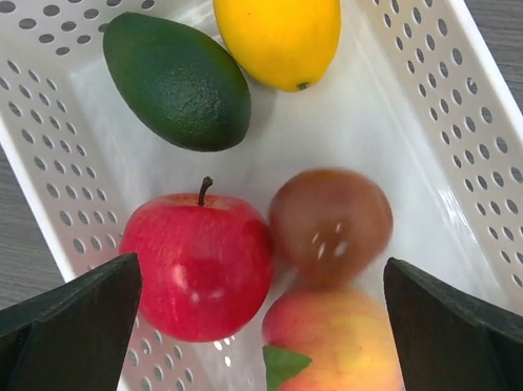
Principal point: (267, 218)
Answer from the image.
quick one: x, y, z of the lemon from the camera in cm? axes x right, y down, z forward.
Answer:
(0.5, -10.0, 19.8)
Give the position of the red apple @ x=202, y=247 in the camera frame (x right, y down, z forward), in cm.
Answer:
(-2.9, 1.3, 18.7)
